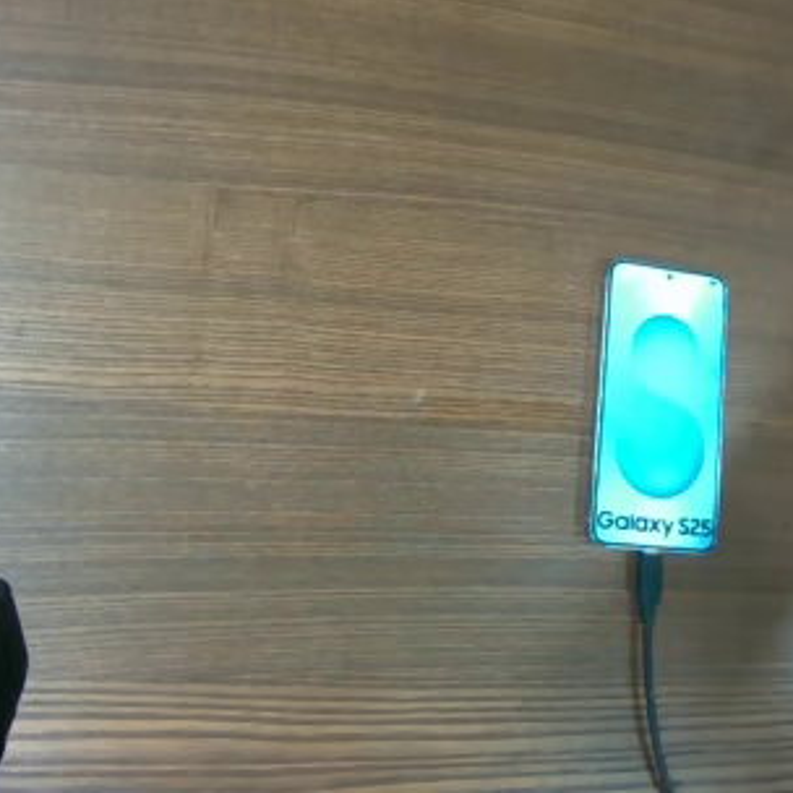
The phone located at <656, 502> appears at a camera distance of 42.8cm.
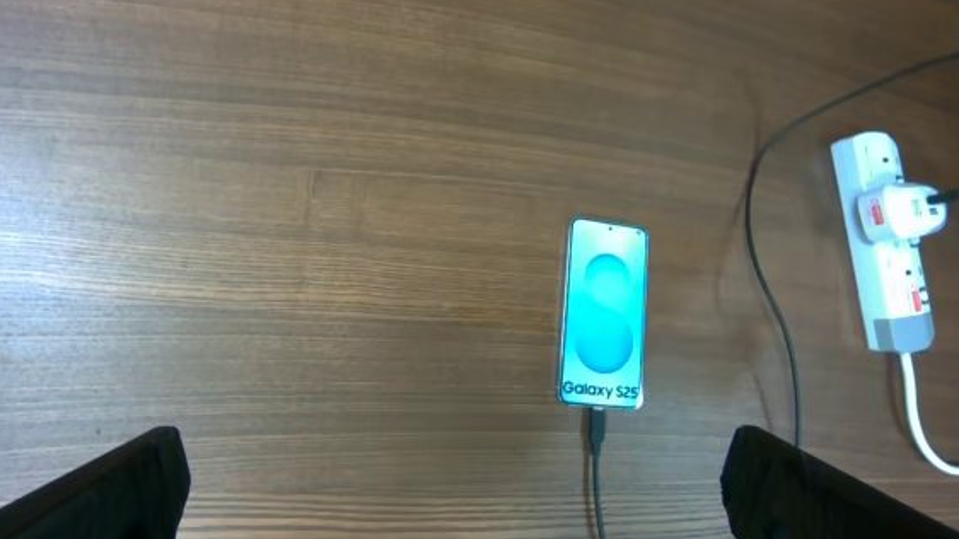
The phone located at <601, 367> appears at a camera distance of 43.0cm.
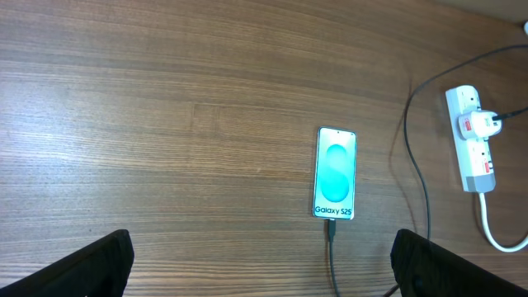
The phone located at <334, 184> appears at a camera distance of 43.2cm.
